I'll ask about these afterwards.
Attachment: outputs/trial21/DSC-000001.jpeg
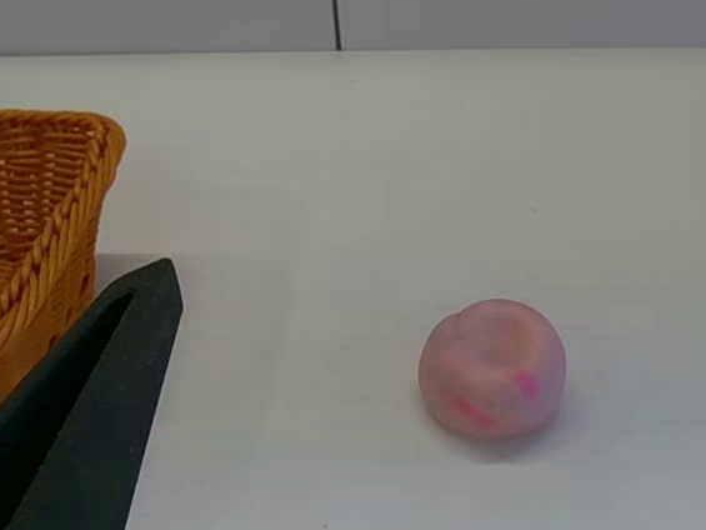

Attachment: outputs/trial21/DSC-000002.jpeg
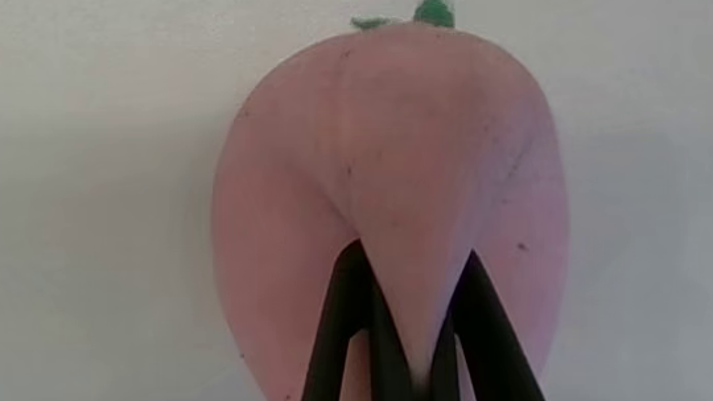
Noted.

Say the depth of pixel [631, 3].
22.4 centimetres
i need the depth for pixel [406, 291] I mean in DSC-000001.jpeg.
45.2 centimetres
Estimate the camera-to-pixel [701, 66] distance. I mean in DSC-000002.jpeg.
22.8 centimetres
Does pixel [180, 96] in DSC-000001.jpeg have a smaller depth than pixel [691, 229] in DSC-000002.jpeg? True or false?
false
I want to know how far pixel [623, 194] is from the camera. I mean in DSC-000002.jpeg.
22.5 centimetres
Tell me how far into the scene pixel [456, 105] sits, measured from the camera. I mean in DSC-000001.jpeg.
63.1 centimetres
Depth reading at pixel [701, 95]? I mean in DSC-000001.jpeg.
61.1 centimetres
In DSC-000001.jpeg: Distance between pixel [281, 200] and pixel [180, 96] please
19.4 centimetres
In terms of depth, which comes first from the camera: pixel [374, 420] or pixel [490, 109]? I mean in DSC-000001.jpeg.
pixel [374, 420]
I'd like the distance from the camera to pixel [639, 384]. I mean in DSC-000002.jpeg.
22.9 centimetres
